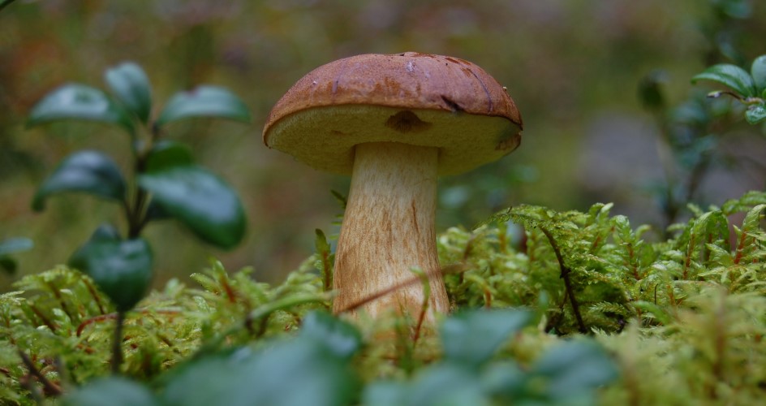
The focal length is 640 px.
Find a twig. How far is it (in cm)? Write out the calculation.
Position in the image: (392, 290)
Edges: (337, 311), (462, 267)
Span in the image = sqrt((462 - 337)^2 + (311 - 267)^2) = 133 px
Physical span ≈ 3.6 cm
Depth = focal length * physical span / span in the image = 640 * 3.6 / 133 = 17.3 cm
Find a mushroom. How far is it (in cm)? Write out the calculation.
Position in the image: (392, 161)
Edges: (375, 315), (406, 52)
Span in the image = sqrt((406 - 375)^2 + (315 - 52)^2) = 265 px
Physical span ≈ 9.3 cm
Depth = focal length * physical span / span in the image = 640 * 9.3 / 265 = 22.5 cm
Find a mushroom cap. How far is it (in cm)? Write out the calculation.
Position in the image: (394, 110)
Edges: (270, 113), (516, 110)
Span in the image = sqrt((516 - 270)^2 + (113 - 110)^2) = 246 px
Physical span ≈ 8.0 cm
Depth = focal length * physical span / span in the image = 640 * 8.0 / 246 = 20.8 cm
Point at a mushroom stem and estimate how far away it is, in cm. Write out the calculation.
Position in the image: (390, 231)
Edges: (385, 311), (395, 142)
Span in the image = sqrt((395 - 385)^2 + (311 - 142)^2) = 169 px
Physical span ≈ 6.2 cm
Depth = focal length * physical span / span in the image = 640 * 6.2 / 169 = 23.5 cm
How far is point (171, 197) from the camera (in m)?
0.14
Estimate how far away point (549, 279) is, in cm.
24.7
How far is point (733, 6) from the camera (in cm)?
32.4
